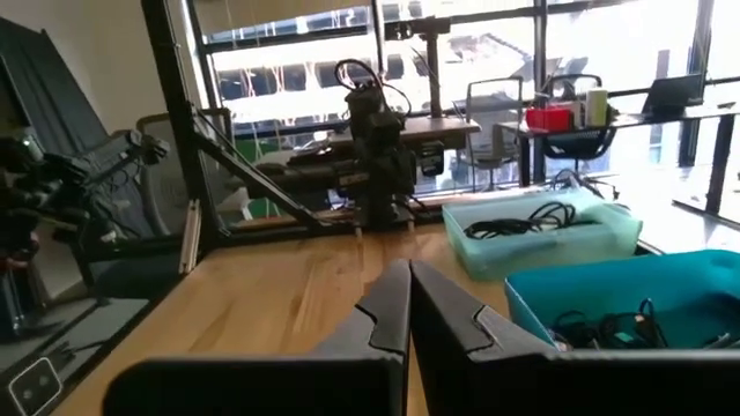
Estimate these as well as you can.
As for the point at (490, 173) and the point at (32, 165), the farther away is the point at (490, 173).
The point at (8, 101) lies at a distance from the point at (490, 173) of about 3.45 m.
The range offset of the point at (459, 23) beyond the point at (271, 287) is 2.90 m.
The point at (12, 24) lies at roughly 2.27 m from the camera.
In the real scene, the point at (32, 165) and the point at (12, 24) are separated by 2.57 m, point to point.
